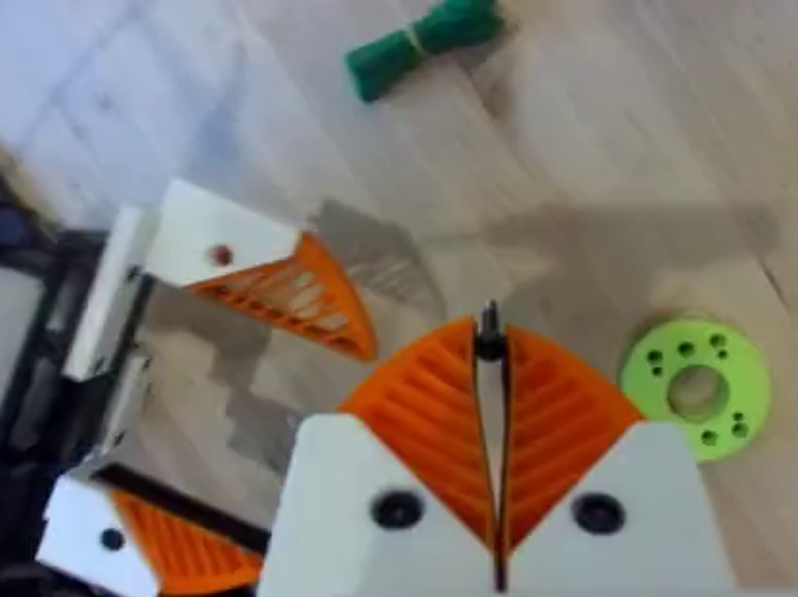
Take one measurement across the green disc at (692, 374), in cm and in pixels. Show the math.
Actual size: about 9.0 cm
Edge pixels: (644, 335), (759, 428)
Apparent size = sqrt((759 - 644)^2 + (428 - 335)^2) = 148 px
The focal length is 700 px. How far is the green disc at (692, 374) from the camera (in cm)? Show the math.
Depth = focal length * actual size / apparent size = 700 * 9.0 / 148 = 42.6 cm
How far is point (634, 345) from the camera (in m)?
0.436
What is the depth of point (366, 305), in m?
0.455
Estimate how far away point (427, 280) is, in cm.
44.9
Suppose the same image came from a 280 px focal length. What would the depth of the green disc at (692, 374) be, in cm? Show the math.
Depth = focal length * actual size / apparent size = 280 * 9.0 / 148 = 17.0 cm
